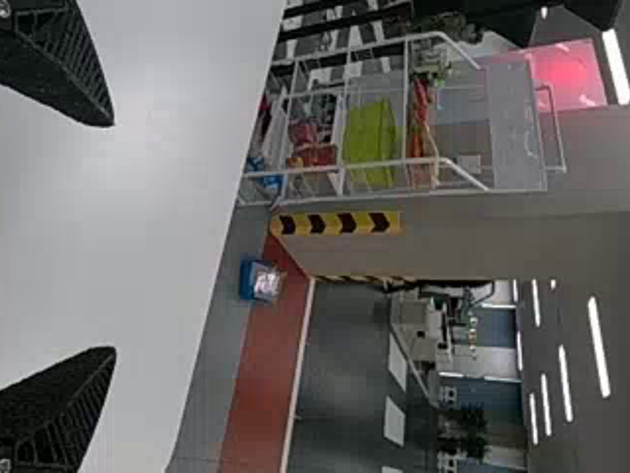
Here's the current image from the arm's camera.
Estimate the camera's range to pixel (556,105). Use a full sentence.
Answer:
The depth of pixel (556,105) is 2.58 meters.
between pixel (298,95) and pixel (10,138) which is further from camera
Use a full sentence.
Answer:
Depth comparison of pixel (298,95) and pixel (10,138): the farther is pixel (298,95).
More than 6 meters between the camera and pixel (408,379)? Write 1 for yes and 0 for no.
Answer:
1
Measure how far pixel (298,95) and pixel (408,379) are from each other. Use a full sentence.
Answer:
The estimated distance from pixel (408,379) to pixel (298,95) is 6.94 meters.
